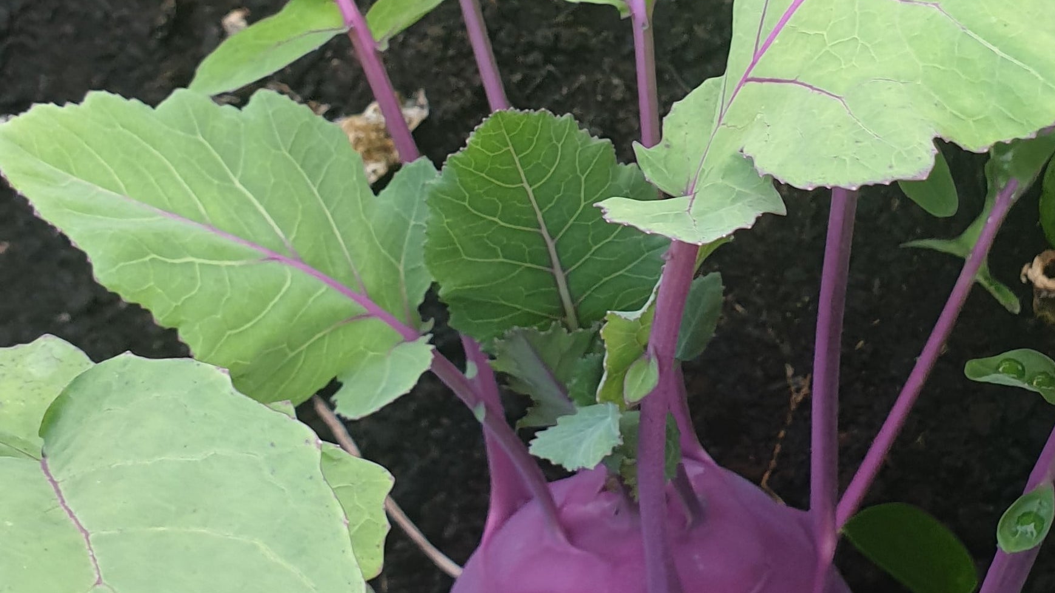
In this picture, how far from the camera is the pinkish stem at 830,370?
a) 18.8 cm
b) 29.9 cm
c) 11.8 cm
d) 47.6 cm
b
